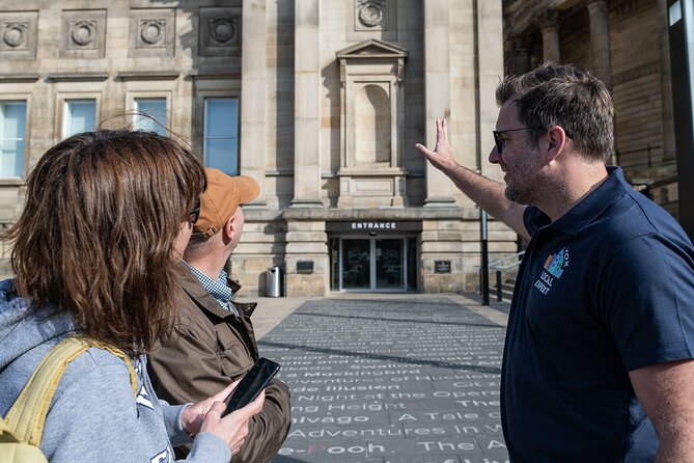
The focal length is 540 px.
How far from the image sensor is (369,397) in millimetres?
5691

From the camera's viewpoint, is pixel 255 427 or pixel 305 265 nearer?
pixel 255 427

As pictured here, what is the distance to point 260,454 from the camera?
6.40 feet

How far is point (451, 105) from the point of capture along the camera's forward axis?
19641 mm

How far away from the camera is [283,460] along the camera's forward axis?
4012 mm

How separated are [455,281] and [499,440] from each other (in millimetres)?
14422

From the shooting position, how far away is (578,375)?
166 centimetres

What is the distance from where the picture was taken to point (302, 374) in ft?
22.3

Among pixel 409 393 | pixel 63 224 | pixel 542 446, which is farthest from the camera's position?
pixel 409 393

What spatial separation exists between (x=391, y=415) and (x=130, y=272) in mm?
4254

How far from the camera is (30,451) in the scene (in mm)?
968

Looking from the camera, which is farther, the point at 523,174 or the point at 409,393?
the point at 409,393

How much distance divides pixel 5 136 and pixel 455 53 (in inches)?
731

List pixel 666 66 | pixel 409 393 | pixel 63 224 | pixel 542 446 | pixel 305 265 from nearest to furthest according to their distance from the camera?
pixel 63 224
pixel 542 446
pixel 409 393
pixel 305 265
pixel 666 66

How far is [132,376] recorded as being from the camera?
1.19 m

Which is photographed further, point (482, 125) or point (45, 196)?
point (482, 125)

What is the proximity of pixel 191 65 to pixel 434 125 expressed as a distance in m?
10.2

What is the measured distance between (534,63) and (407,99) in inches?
550

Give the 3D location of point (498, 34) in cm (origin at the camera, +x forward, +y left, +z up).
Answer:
(1961, -553, 718)

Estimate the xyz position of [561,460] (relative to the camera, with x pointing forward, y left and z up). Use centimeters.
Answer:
(171, -68, -73)

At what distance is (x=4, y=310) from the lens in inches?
45.8

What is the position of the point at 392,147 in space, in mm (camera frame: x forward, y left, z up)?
(19672, -1672, 3059)

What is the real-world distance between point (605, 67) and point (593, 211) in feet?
85.9
